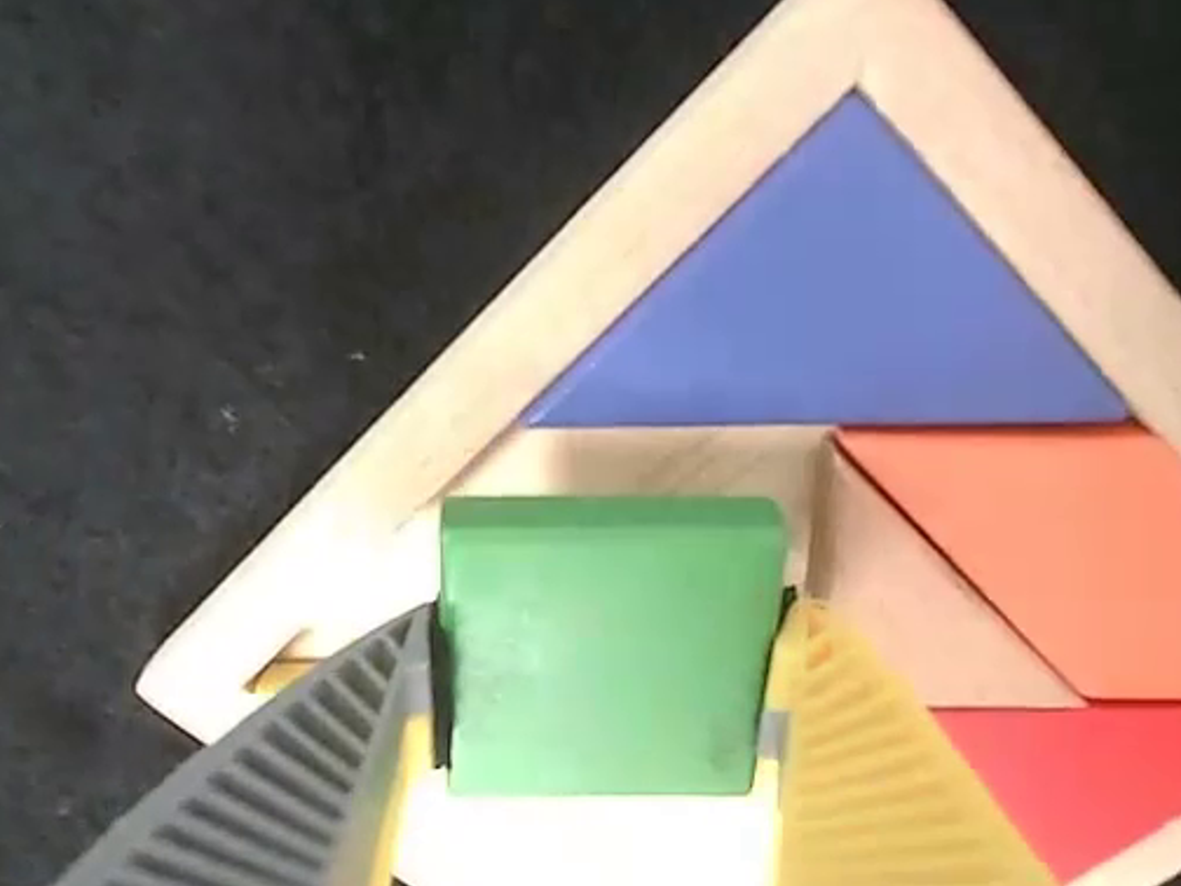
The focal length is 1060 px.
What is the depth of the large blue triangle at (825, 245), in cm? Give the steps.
True span ≈ 3.3 cm
Endpoints: (825, 116), (825, 423)
Apparent span = 423 − 116 = 307 px
Depth = focal length × true span ÷ apparent span = 1060 × 3.3 ÷ 307 = 11.4 cm
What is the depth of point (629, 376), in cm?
11.8
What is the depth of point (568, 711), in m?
0.12
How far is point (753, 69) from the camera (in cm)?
10.3
